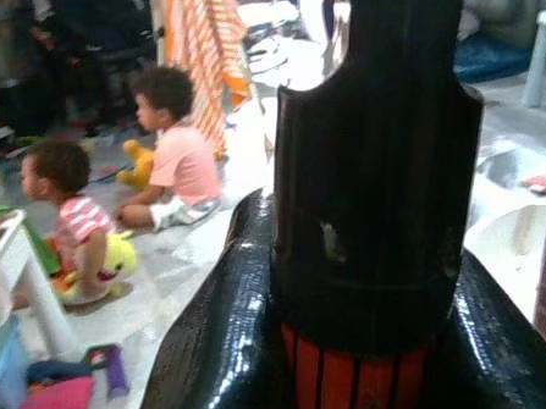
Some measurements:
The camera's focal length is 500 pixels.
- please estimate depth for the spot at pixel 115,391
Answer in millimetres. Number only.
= 1116
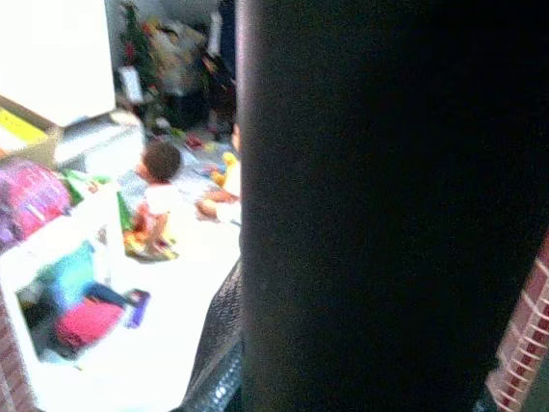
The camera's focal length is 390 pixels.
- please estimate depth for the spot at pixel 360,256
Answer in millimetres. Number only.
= 62
